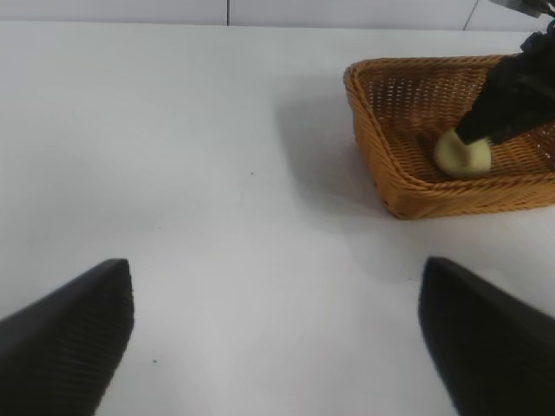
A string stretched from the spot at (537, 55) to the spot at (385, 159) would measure 14.5 cm.
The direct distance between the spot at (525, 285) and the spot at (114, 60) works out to 54.8 cm.
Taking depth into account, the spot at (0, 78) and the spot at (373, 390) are 53.9 cm apart.
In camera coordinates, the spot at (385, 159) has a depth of 41.0 cm.
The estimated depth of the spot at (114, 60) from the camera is 58.8 cm.
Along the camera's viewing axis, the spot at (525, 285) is 43.6 cm out.
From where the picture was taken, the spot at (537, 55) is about 36.5 cm away.
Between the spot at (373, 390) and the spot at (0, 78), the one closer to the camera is the spot at (373, 390).
